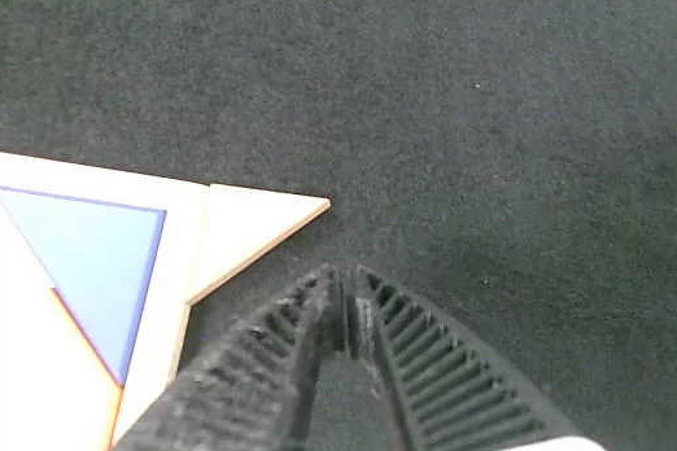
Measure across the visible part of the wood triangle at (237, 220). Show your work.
Actual size ≈ 2.6 cm
Edge pixels: (211, 184), (262, 256)
Size in pixels = √((262 - 211)² + (256 - 184)²) = 88 px
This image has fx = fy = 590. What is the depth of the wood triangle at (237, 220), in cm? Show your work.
Depth = focal length × actual size / size in pixels = 590 × 2.6 / 88 = 17.4 cm
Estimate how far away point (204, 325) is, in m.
0.168
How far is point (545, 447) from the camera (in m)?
0.081
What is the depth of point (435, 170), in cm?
18.9
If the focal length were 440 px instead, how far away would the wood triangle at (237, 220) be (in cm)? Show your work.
Depth = focal length × actual size / size in pixels = 440 × 2.6 / 88 = 13.0 cm
